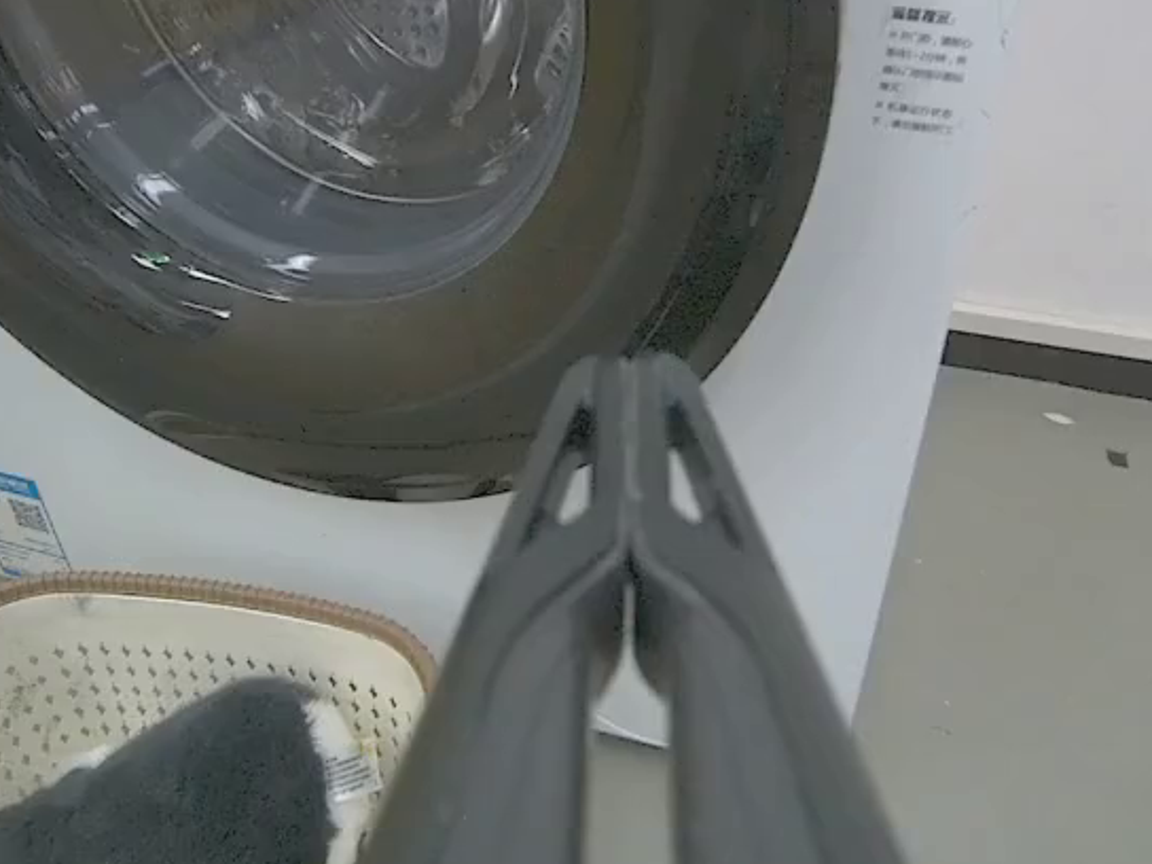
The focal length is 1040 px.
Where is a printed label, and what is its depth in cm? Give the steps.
Location: (928, 47)
Edges: (918, 133), (932, 9)
Span in pixels = sqrt((932 - 918)^2 + (133 - 9)^2) = 125 px
Actual span ≈ 4.6 cm
Distance = focal length * actual span / span in pixels = 1040 * 4.6 / 125 = 38.3 cm
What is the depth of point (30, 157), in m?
0.52
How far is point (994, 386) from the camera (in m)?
1.06
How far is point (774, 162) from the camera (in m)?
0.38
